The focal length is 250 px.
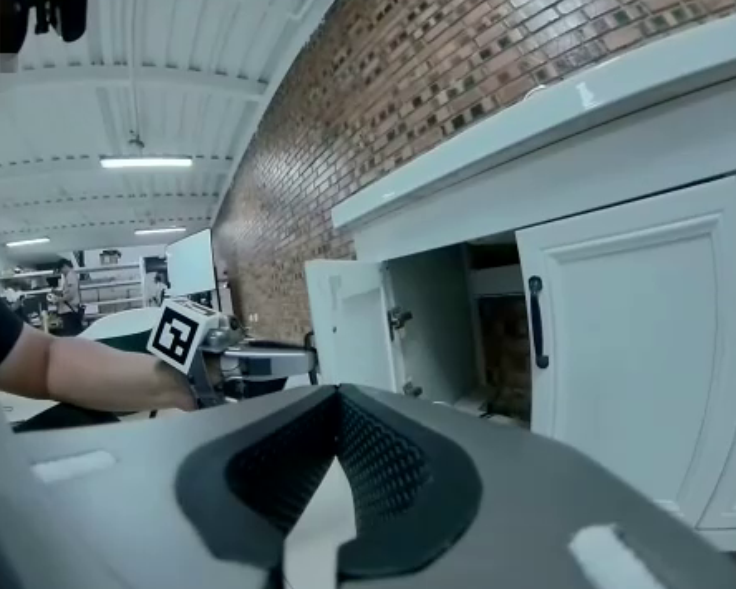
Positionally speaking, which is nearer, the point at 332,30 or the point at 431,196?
the point at 431,196

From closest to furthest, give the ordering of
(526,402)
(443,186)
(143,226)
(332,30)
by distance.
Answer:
(443,186), (526,402), (332,30), (143,226)

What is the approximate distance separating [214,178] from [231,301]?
197.2cm

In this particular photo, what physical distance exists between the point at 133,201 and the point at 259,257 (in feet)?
9.710

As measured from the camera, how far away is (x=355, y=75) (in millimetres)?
1016

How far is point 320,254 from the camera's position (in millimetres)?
1553

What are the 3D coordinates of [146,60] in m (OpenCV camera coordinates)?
(-1.992, -2.113, 1.158)

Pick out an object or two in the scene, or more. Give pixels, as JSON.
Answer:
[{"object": "open door", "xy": [350, 326]}]

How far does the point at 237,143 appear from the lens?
267.8 cm

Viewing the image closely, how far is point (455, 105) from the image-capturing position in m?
0.710

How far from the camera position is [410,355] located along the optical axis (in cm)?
56.8

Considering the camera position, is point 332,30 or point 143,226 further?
point 143,226

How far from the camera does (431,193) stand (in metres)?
0.393

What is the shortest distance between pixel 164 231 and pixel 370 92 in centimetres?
444.0

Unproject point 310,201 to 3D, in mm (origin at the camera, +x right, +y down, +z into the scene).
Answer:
(-370, -609, 1537)

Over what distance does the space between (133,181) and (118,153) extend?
0.601m

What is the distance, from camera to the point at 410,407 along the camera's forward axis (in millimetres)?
92

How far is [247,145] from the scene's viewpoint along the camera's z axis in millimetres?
2432
